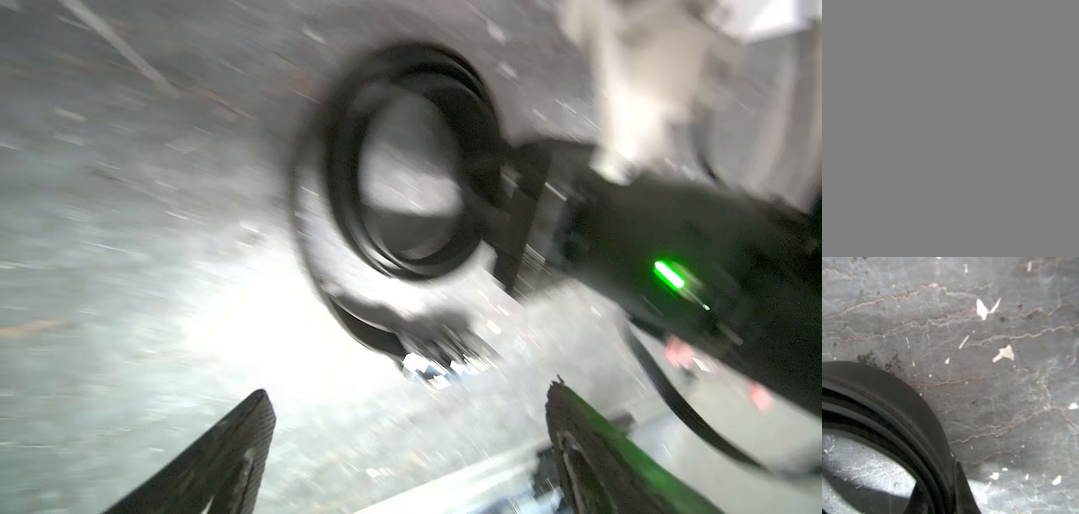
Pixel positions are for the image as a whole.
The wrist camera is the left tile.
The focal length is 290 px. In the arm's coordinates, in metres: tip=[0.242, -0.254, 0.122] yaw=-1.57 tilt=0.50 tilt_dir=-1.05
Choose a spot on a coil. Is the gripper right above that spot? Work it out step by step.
Coil: pixel (400, 164)
Where the gripper would land: (338, 291)
Error right in the picture ≈ 0.046 m
Error up in the picture ≈ 0.078 m
Picture right, in the arm's axes = (cos(yaw), sin(yaw)) = (cos(-1.57), sin(-1.57)) = (0.001, -1.000)
Picture up, in the arm's axes = (-sin(yaw), cos(yaw)) = (1.000, 0.001)
Move = error right × picture right + error up × picture up = 0.046 × (0.001, -1.000) + 0.078 × (1.000, 0.001) = (0.078, -0.046) m
New position = tip + move = (0.242, -0.254) + (0.078, -0.046) = (0.320, -0.300) m
Length of the move = √(0.078² + (-0.046)²) = 0.091 m
Lined up (within 0.02 m)? 0.091 ≥ 0.02, so no
